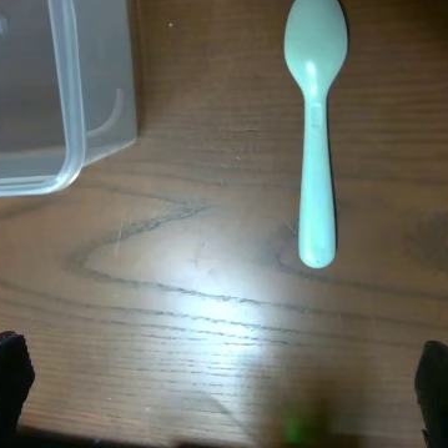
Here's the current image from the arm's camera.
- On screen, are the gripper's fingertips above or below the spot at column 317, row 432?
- above
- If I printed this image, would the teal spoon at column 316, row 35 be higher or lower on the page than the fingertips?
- higher
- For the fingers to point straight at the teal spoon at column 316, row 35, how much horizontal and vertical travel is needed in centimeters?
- 5.2 centimetres to the right; 7.2 centimetres up
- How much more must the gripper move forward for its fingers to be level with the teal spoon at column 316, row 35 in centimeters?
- 16.4 centimetres
